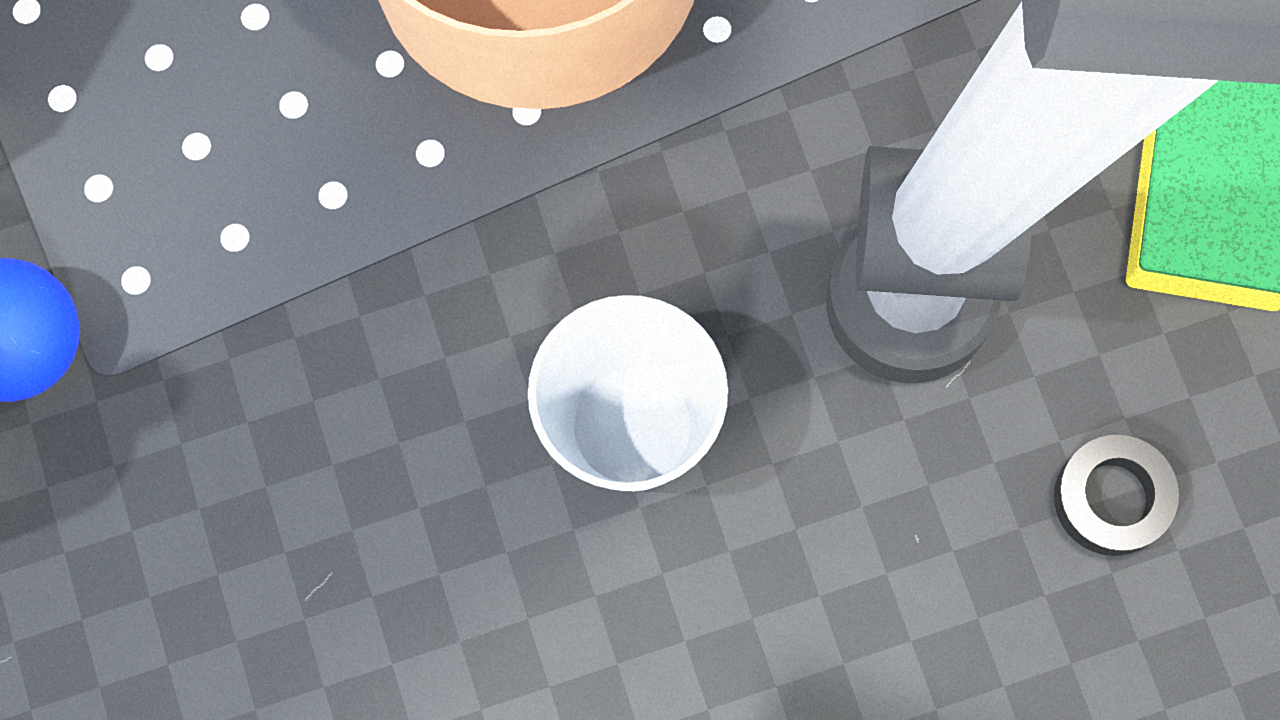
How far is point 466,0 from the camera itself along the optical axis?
0.97m

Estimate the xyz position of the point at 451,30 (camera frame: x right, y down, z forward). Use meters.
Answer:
(-0.085, -0.148, 0.879)

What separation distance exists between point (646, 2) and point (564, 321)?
15.2 cm

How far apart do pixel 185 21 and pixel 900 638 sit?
0.46 meters

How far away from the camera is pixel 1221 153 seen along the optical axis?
0.92 meters

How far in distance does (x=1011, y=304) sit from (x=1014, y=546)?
117 mm

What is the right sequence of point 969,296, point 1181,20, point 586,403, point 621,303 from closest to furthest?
point 1181,20
point 969,296
point 621,303
point 586,403

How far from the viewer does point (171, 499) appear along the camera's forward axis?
0.92 metres

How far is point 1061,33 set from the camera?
0.35 meters

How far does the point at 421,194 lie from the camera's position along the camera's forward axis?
95.5 cm

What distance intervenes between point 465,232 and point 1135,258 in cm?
32.0

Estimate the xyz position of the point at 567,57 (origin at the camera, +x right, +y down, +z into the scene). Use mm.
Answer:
(-33, -139, 902)

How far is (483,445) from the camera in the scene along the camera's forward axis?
0.93 meters

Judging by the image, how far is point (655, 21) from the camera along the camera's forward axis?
92.0 cm

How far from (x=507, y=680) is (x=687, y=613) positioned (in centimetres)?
8.8

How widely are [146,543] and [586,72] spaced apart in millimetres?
303

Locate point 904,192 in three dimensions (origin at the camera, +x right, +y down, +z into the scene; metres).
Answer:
(0.101, -0.064, 0.744)

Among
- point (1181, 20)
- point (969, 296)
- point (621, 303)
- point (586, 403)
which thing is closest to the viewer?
point (1181, 20)

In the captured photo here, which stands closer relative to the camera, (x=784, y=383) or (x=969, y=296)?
(x=969, y=296)

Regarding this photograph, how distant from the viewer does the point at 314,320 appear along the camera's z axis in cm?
94.3

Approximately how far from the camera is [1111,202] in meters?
0.95

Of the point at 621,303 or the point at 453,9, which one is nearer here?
the point at 621,303

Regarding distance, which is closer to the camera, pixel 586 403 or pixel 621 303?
pixel 621 303
